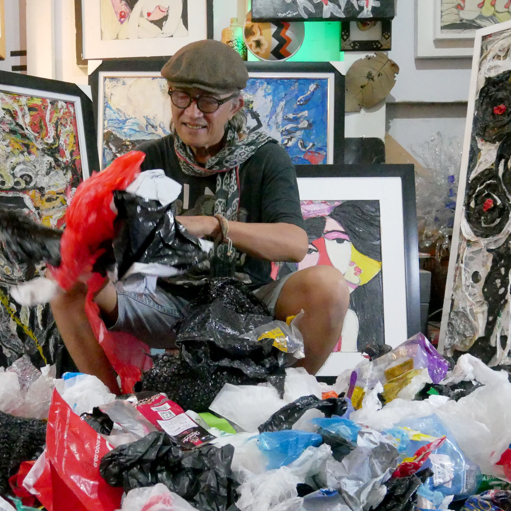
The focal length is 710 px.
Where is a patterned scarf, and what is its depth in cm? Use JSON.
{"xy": [223, 196], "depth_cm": 193.5}
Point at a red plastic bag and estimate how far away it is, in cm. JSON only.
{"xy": [75, 474], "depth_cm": 117.3}
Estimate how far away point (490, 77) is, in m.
2.468
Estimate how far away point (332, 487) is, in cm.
118.2
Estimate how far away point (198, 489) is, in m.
1.149
